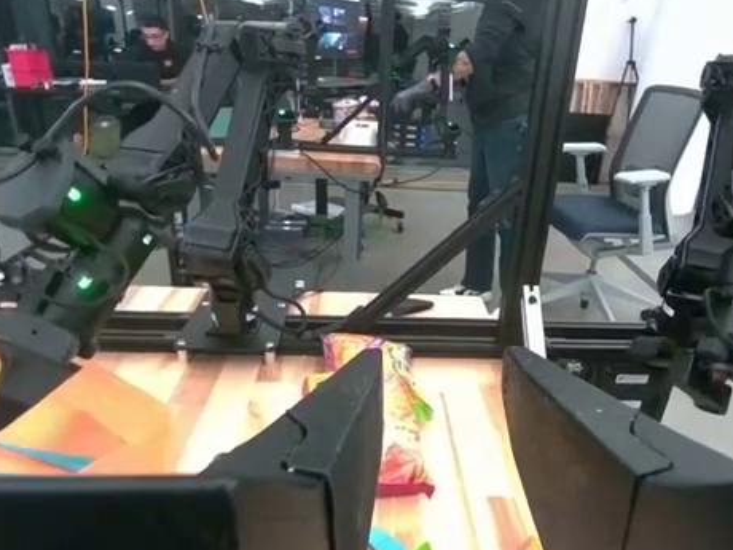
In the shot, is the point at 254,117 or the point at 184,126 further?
the point at 254,117

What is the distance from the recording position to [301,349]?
0.666 metres

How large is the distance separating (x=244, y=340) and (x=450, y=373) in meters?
0.261

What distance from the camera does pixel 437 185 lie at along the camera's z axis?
429.0cm

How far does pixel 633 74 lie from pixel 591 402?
3935 millimetres

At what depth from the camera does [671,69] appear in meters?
3.221

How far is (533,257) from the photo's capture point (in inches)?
24.23

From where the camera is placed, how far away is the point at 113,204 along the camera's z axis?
1.472 feet

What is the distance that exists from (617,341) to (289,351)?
449 mm

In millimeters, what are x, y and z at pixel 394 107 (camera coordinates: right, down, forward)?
(124, -724, 2238)

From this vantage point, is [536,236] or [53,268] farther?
[536,236]

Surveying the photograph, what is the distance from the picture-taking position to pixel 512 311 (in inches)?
25.43

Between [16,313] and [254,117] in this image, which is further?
[254,117]

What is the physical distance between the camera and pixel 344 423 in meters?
0.071

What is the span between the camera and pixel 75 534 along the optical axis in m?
0.037

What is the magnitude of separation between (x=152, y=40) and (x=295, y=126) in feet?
7.450

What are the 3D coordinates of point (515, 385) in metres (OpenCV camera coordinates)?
(0.028, 0.021, 0.095)

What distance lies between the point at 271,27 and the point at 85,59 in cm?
389.2

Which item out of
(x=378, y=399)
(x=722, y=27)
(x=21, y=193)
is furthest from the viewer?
(x=722, y=27)

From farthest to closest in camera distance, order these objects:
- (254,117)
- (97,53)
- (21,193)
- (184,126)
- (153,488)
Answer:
(97,53) > (254,117) > (184,126) > (21,193) > (153,488)

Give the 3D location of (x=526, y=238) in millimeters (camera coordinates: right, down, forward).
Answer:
(193, -44, 607)

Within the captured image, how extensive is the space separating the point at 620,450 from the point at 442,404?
21.35 inches

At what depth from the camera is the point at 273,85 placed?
626mm
